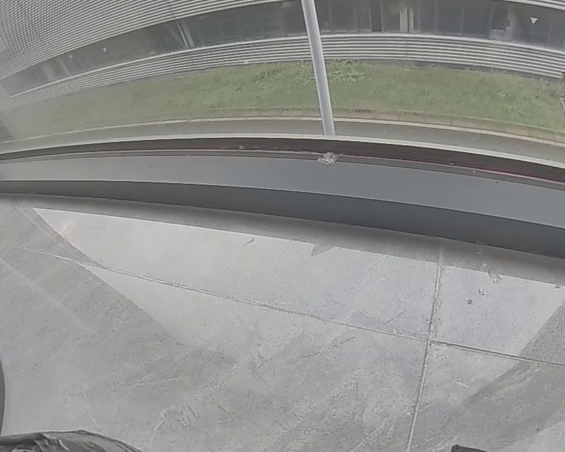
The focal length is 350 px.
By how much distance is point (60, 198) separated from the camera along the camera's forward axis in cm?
61.9

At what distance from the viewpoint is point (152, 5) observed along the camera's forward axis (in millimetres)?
375

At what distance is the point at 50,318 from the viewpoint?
16.91 inches

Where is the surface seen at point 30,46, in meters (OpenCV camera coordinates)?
(-0.397, -0.301, 0.464)

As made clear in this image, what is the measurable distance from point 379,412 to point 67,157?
688 mm

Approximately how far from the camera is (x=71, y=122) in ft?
1.912

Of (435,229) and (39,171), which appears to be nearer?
(435,229)

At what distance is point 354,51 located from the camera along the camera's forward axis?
353 millimetres

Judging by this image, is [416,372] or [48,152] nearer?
[416,372]

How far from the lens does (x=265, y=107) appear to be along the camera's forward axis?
0.444m

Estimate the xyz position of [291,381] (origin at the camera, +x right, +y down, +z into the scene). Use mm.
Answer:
(9, 146, 312)

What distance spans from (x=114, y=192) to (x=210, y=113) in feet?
0.702

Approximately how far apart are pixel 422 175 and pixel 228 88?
260mm

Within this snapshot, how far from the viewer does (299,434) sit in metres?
0.277

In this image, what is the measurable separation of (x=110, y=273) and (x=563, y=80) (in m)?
0.584

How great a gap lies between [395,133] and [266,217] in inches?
7.54

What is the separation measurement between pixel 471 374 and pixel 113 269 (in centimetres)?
45.6

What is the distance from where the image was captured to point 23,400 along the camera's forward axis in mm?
349

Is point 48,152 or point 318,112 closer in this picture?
point 318,112

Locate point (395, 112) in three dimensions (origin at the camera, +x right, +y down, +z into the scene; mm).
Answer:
(128, -131, 390)

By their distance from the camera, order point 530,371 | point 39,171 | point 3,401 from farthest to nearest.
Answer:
point 39,171 → point 3,401 → point 530,371

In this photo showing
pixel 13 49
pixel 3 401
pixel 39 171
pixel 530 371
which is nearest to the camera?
pixel 530 371

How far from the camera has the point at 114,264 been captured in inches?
18.38
